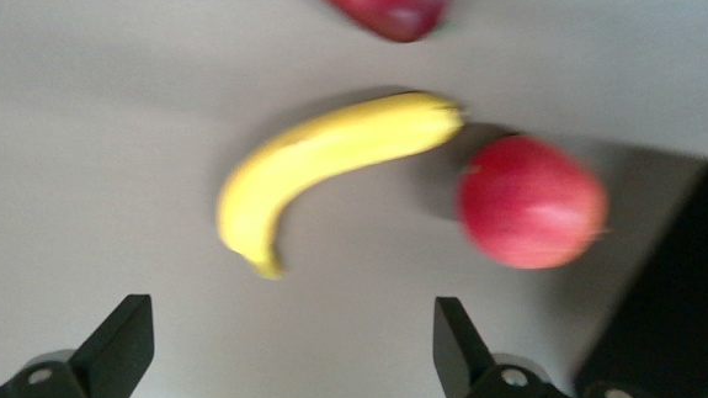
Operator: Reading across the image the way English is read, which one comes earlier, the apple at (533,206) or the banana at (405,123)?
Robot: the banana
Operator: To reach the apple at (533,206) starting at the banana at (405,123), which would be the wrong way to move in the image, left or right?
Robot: left
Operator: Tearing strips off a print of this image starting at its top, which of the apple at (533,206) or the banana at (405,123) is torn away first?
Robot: the banana
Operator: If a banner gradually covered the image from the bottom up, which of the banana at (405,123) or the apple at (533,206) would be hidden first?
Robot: the apple
